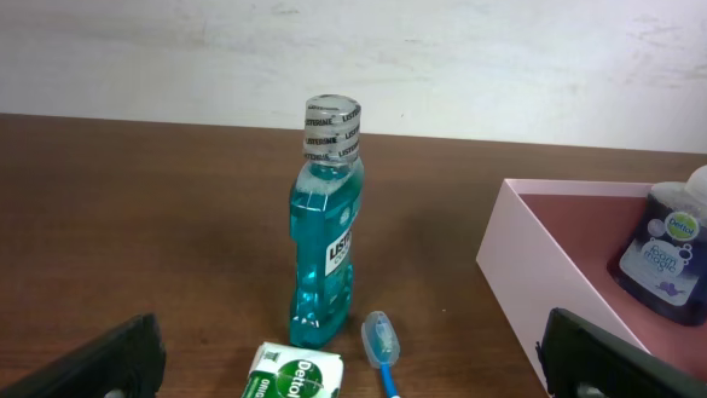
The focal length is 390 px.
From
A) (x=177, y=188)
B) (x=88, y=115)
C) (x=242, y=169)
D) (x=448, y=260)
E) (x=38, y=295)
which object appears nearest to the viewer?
(x=38, y=295)

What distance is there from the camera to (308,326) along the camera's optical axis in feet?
0.871

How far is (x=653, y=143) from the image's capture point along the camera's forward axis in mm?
673

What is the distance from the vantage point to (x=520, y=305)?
12.12 inches

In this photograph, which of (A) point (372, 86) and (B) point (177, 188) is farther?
(A) point (372, 86)

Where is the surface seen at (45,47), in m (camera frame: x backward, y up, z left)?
(-0.534, 0.208, 0.424)

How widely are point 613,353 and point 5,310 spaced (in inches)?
14.85

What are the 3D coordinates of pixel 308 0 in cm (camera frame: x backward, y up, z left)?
(-52.4, 26.7, 6.0)

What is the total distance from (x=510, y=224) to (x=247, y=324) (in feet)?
0.740

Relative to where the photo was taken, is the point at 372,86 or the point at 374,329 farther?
the point at 372,86

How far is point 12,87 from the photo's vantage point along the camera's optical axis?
0.560 m

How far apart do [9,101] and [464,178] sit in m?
0.665

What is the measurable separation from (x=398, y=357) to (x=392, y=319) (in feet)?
0.114

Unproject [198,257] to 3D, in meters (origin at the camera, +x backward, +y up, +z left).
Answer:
(-0.356, -0.052, 0.140)

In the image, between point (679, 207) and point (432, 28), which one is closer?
point (679, 207)

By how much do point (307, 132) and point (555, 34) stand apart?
51.6 centimetres

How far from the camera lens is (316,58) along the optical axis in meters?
0.565

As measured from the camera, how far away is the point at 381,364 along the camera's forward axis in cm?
27.0

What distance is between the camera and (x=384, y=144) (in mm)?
600

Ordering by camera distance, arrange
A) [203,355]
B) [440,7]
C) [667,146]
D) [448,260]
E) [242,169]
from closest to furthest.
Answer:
1. [203,355]
2. [448,260]
3. [242,169]
4. [440,7]
5. [667,146]

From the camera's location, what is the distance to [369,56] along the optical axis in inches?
22.37

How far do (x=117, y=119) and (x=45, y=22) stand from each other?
0.481ft

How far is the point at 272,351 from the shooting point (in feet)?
0.812
